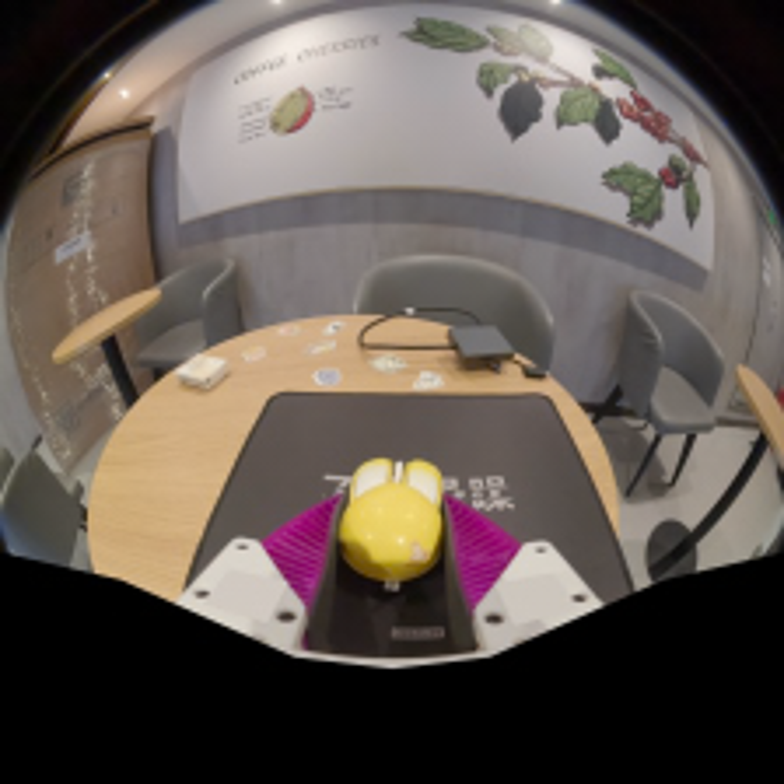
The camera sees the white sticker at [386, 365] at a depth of 37 centimeters.
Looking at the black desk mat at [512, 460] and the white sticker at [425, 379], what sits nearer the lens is the black desk mat.
